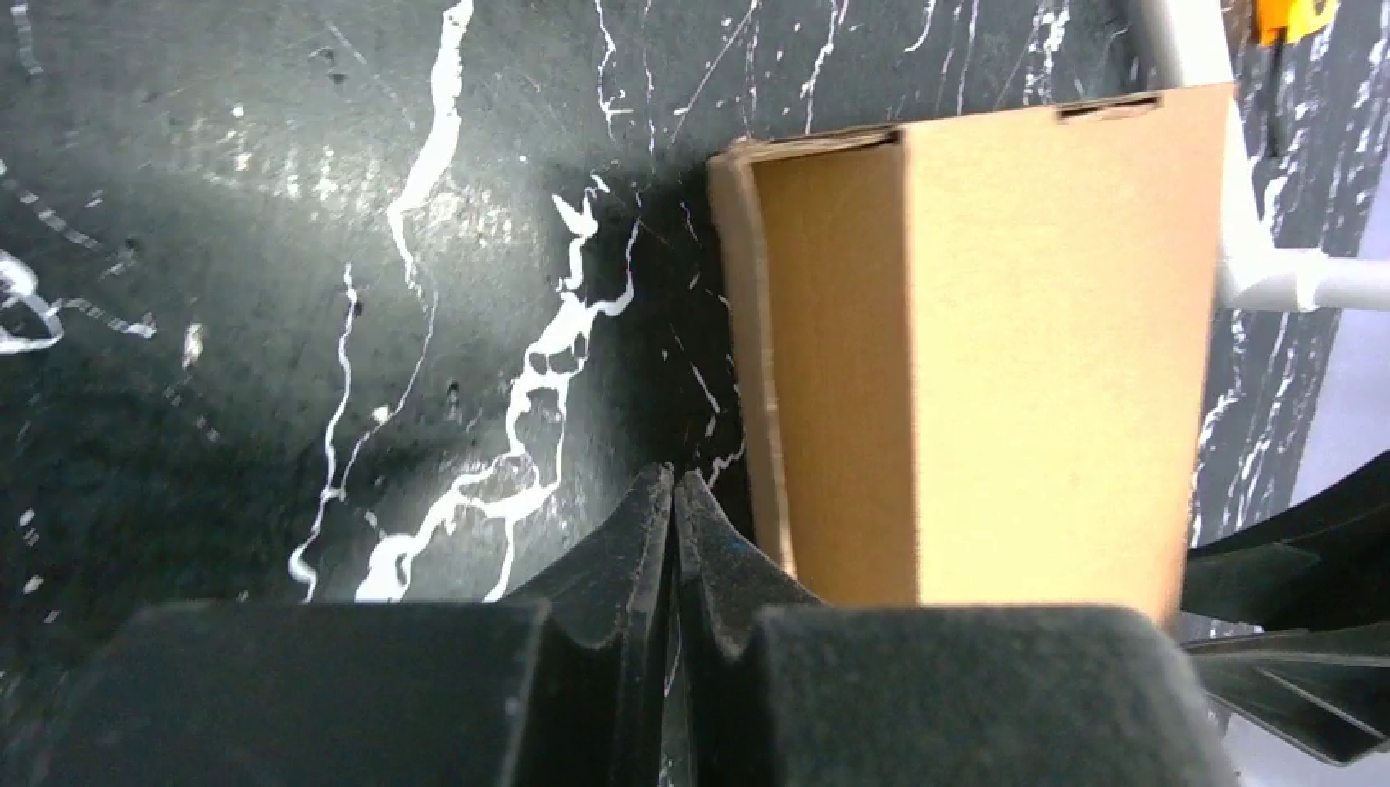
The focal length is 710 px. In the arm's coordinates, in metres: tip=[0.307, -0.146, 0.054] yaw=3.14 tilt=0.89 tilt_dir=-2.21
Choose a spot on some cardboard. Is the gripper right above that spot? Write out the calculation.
Cardboard: pixel (972, 254)
Spot straight below the gripper: (573, 441)
Gap right in the picture ≈ 0.071 m
Gap up in the picture ≈ 0.047 m
Picture right, in the arm's axes = (cos(yaw), sin(yaw)) = (cos(3.14), sin(3.14)) = (-1.000, 0.002)
Picture up, in the arm's axes = (-sin(yaw), cos(yaw)) = (-0.002, -1.000)
Move = gap right × picture right + gap up × picture up = 0.071 × (-1.000, 0.002) + 0.047 × (-0.002, -1.000) = (-0.071, -0.047) m
Goal = tip + move = (0.307, -0.146) + (-0.071, -0.047) = (0.236, -0.193) m
Distance to move = √((-0.071)² + (-0.047)²) = 0.085 m
Lined up (within 0.02 m)? 0.085 ≥ 0.02, so no
